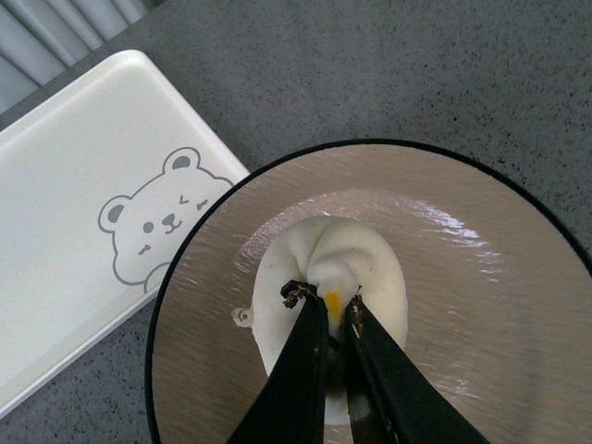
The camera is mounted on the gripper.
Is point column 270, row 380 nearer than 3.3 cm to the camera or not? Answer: No
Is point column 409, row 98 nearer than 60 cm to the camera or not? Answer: Yes
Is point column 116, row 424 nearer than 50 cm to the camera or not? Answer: Yes
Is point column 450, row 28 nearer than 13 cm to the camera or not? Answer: No
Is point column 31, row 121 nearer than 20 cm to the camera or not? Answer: No
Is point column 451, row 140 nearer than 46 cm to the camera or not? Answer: Yes
